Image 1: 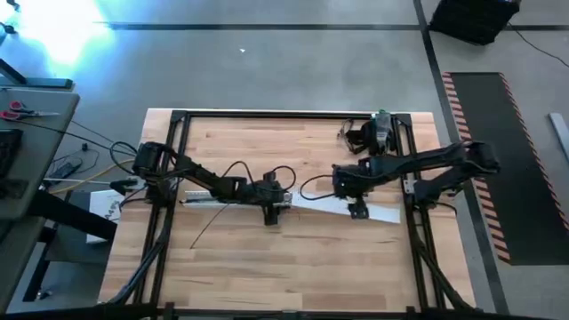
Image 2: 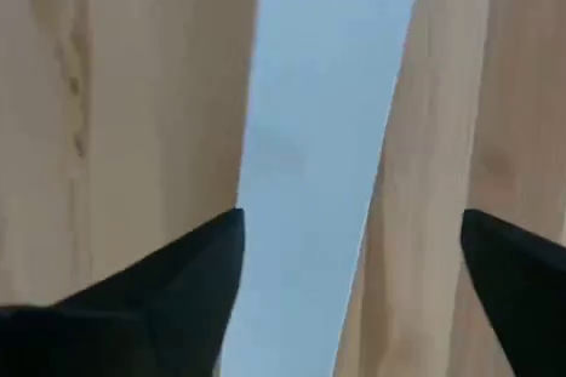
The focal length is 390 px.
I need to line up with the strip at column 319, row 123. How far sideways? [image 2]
0.4 inches left

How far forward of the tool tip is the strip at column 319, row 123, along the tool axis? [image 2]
2.8 inches

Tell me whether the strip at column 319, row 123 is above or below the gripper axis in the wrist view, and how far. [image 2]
0.4 inches up

